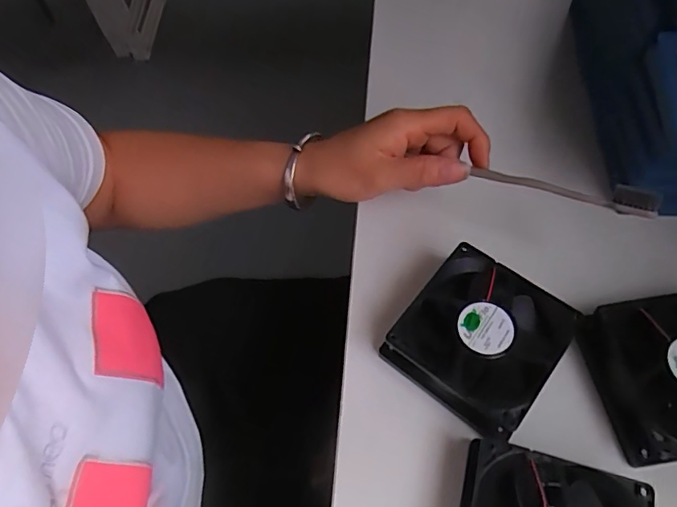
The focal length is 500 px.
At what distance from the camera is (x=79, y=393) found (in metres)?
0.273

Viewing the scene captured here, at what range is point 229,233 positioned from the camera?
58.6 centimetres

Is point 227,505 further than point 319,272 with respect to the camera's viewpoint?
No

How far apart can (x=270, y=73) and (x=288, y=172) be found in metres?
1.509

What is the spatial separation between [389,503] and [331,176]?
21.5 cm

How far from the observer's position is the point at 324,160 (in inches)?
13.92

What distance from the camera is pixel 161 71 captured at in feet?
6.360

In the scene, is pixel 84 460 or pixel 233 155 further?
pixel 233 155

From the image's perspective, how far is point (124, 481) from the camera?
0.933 feet

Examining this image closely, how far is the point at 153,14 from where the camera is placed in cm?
172.8

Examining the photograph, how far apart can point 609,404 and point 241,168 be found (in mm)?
297

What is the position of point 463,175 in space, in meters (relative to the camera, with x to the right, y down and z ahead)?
(0.086, -0.054, 0.344)

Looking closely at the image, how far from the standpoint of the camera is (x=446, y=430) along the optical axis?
32.1 cm

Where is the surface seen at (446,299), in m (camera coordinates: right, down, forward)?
(0.070, 0.030, 0.328)

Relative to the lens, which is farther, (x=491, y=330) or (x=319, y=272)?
(x=319, y=272)

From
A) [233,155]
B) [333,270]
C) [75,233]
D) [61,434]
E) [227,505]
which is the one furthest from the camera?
[333,270]

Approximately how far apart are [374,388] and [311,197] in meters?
0.160

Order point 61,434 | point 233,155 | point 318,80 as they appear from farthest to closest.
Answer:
point 318,80
point 233,155
point 61,434

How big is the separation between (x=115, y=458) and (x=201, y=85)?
1.835 metres

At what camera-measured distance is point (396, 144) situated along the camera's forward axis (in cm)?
34.2

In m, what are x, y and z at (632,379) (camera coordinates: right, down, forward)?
(0.175, 0.075, 0.300)

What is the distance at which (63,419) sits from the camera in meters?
0.263

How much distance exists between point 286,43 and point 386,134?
1445 mm
